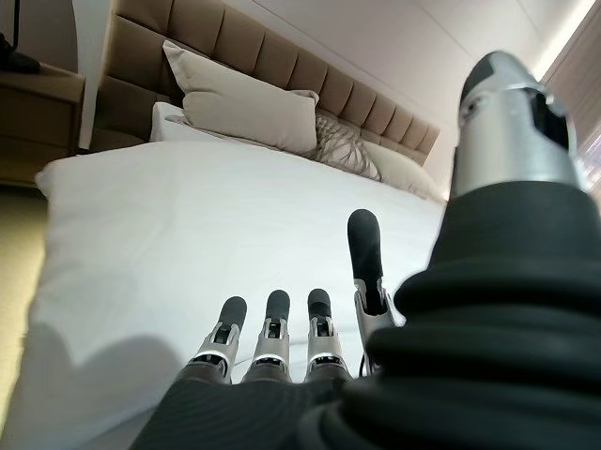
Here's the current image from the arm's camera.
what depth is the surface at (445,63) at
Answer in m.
about 1.87 m
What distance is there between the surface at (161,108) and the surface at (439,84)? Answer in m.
about 1.82 m
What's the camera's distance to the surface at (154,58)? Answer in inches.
about 43 in
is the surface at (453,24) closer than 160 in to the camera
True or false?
true
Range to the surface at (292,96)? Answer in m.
about 1.32 m
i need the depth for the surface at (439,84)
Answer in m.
about 1.95 m
